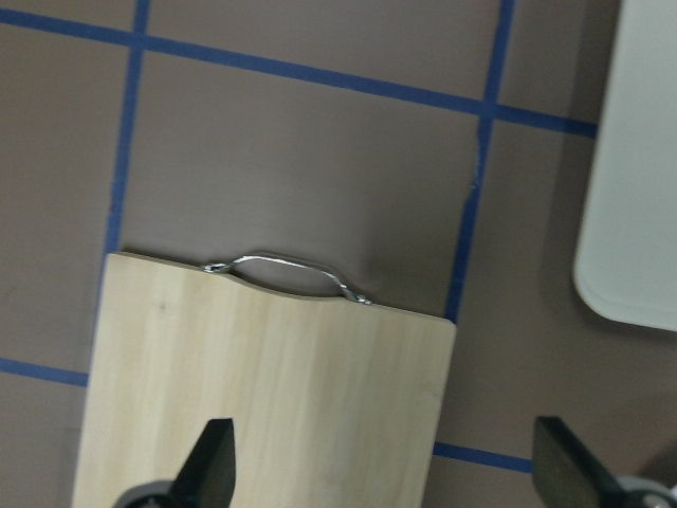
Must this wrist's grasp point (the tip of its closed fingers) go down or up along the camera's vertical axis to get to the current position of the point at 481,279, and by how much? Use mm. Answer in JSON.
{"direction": "up", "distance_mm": 41}

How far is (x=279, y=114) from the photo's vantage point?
0.347m

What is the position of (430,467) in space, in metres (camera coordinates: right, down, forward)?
(0.063, 0.151, 0.351)

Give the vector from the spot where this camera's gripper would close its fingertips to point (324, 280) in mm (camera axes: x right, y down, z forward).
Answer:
(-25, -40, 191)

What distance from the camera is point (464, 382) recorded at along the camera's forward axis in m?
0.347

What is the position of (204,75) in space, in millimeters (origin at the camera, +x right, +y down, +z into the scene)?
(-97, -128, 348)

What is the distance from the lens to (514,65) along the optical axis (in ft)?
1.092

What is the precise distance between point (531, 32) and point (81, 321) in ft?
1.255

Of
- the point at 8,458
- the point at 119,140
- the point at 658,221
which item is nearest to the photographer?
the point at 658,221

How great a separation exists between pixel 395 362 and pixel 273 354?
8.7 centimetres

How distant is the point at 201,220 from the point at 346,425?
181 mm

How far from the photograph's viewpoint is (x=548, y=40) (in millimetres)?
330

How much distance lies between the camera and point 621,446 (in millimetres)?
343

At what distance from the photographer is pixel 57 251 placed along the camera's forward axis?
36.7 cm

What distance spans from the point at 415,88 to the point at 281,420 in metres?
0.253

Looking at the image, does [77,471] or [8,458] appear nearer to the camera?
[77,471]

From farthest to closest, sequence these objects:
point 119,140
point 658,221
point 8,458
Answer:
point 8,458, point 119,140, point 658,221

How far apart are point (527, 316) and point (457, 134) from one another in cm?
13.5

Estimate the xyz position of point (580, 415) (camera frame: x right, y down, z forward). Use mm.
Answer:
(167, 112, 343)

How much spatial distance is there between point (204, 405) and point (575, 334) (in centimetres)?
26.5

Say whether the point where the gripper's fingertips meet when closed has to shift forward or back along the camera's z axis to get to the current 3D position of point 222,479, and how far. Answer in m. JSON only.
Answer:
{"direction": "back", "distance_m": 0.028}

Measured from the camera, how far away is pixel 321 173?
13.66 inches

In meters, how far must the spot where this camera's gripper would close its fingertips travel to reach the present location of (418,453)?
0.209

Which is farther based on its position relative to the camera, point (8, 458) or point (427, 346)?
point (8, 458)

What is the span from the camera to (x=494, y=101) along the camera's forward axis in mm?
335

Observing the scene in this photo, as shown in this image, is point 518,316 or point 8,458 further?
point 8,458

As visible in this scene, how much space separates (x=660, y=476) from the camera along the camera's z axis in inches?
13.45
